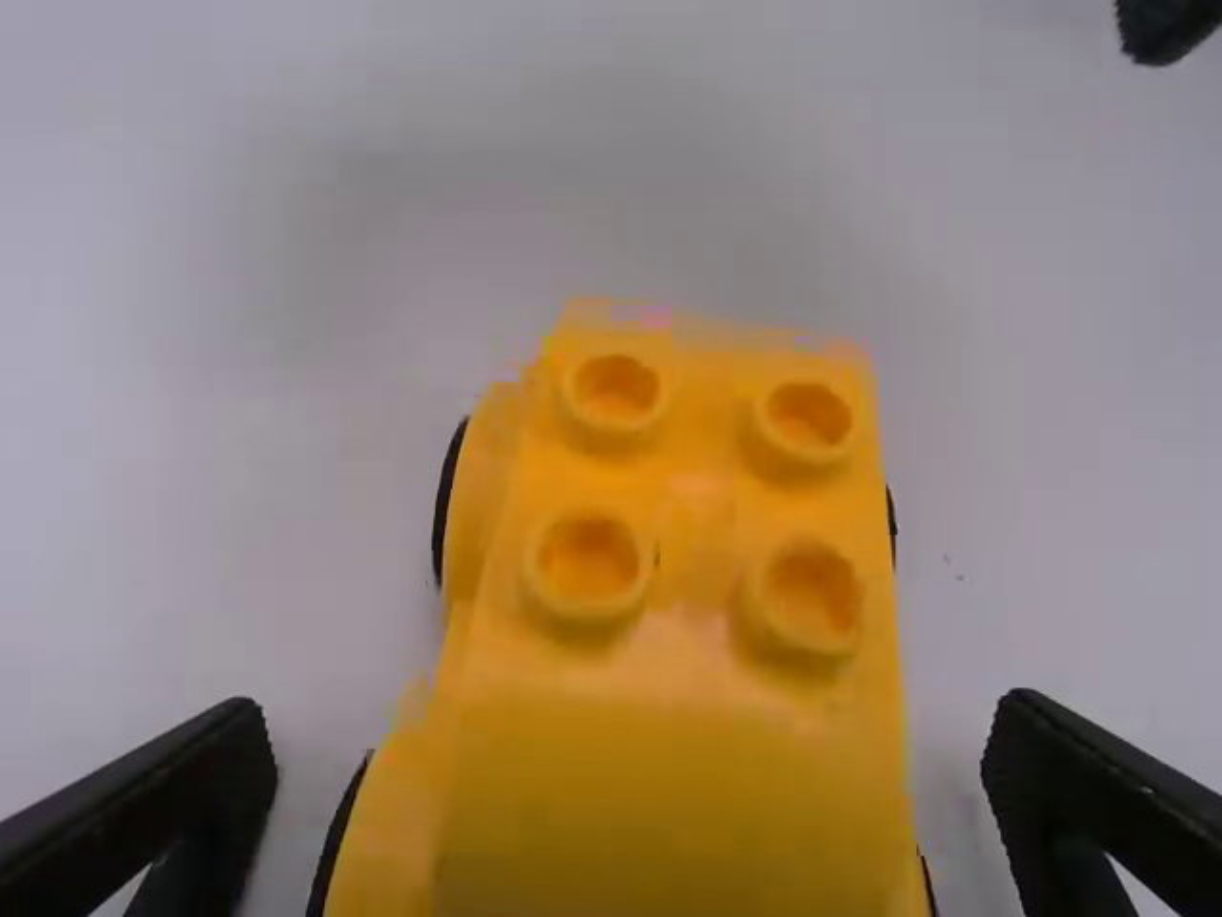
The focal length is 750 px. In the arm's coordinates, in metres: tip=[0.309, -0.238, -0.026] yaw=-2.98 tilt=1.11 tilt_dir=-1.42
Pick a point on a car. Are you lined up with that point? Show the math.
Car: pixel (688, 765)
Where the gripper would land if lowered straight down: (631, 736)
Gap right in the image ≈ 0.004 m
Gap up in the image ≈ -0.014 m
Image right, in the arm's axes = (cos(yaw), sin(yaw)) = (cos(-2.98), sin(-2.98)) = (-0.987, -0.161)
Image up, in the arm's axes = (-sin(yaw), cos(yaw)) = (0.161, -0.987)
Move = gap right · image right + gap up · image up = 0.004 · (-0.987, -0.161) + (-0.014) · (0.161, -0.987) = (-0.006, 0.013) m
Goal = tip + move = (0.309, -0.238) + (-0.006, 0.013) = (0.303, -0.225) m
Distance to move = √((-0.006)² + 0.013²) = 0.014 m
Lined up (within 0.02 m)? 0.014 < 0.02, so yes
